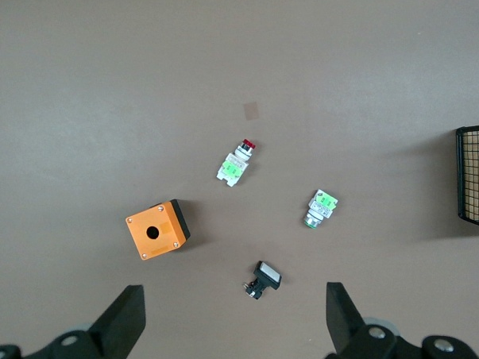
Query: Would a 440 millimeters advance of the TCP along its approach vector fall short of the orange box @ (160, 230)? Write 1 for yes and 0 for no.
Result: 0
Query: Sideways, where's the orange box compared to the fingertips? Use a full sentence.
Result: The horizontal offset in the image from the tool tip to the orange box is 148 millimeters to the left.
